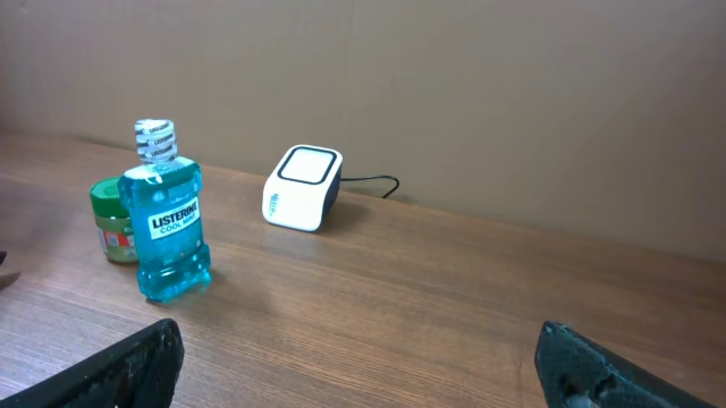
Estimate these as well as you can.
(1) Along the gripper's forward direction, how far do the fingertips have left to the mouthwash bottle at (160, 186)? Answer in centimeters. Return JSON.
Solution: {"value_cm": 22.8}
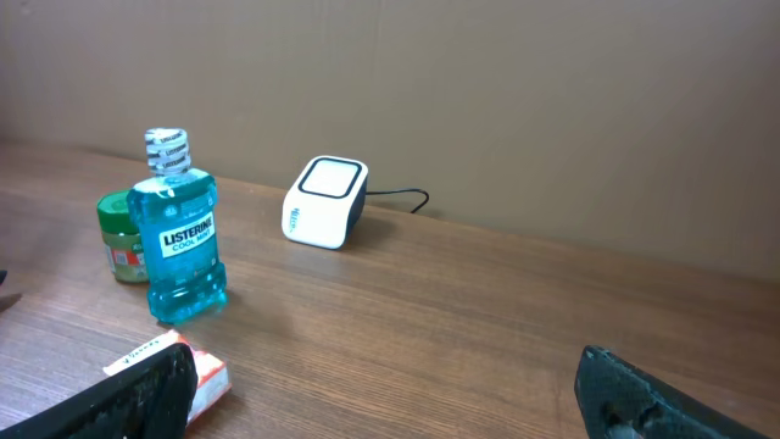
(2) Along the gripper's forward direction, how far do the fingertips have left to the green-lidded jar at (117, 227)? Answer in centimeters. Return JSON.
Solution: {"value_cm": 27.1}
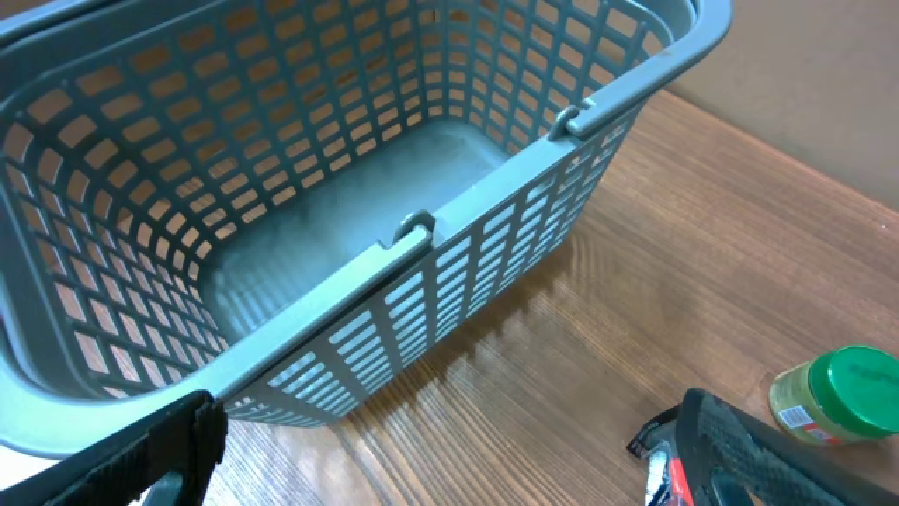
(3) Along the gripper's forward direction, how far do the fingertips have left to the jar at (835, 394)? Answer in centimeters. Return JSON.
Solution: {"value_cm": 19.1}
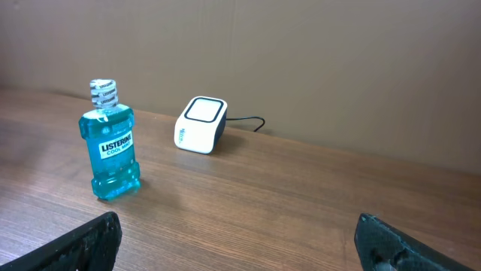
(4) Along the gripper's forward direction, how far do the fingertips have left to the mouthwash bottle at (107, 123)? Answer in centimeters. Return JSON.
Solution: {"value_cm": 22.8}
